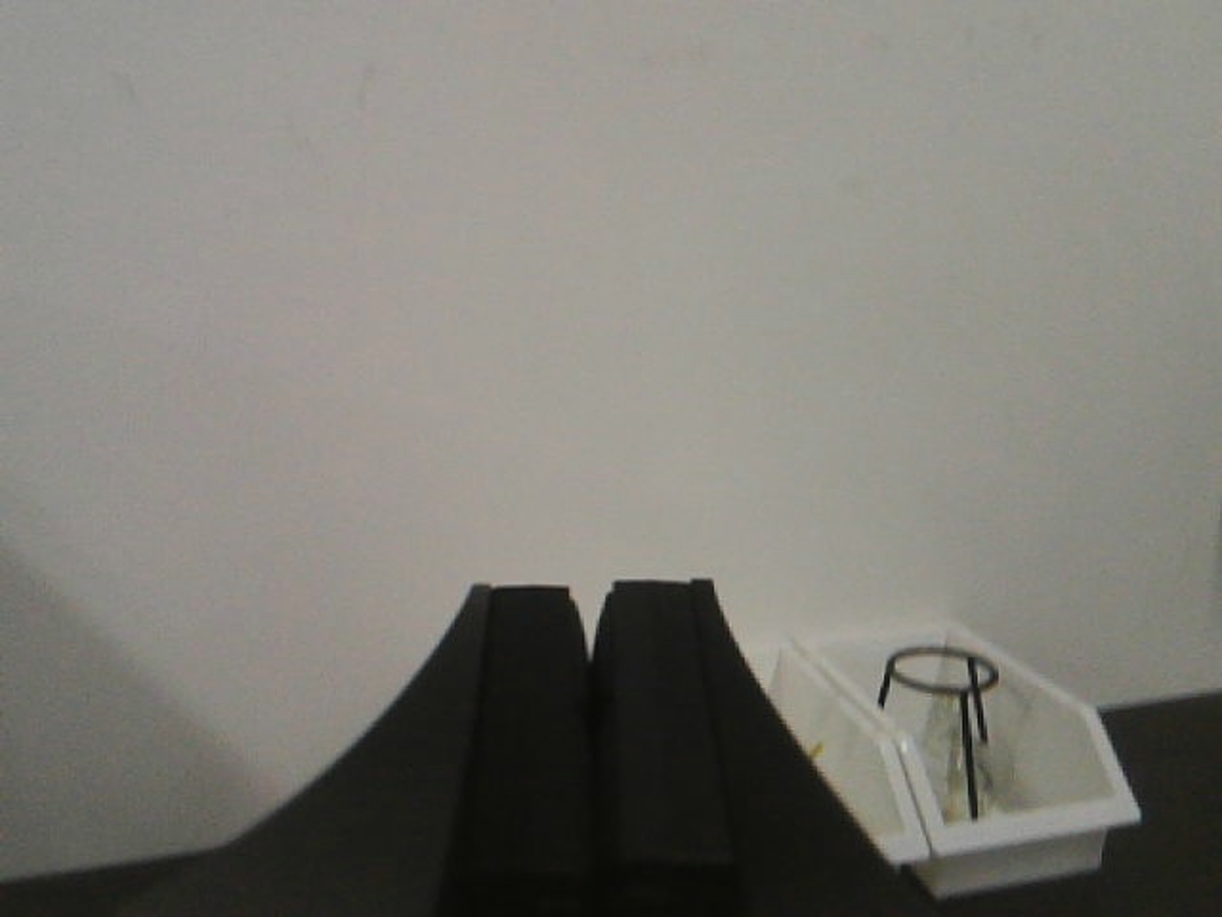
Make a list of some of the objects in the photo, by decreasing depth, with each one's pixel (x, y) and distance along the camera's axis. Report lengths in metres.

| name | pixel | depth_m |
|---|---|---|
| black wire stand | [982, 673] | 0.739 |
| white plastic bin | [1062, 788] | 0.697 |
| white plastic bin | [846, 747] | 0.688 |

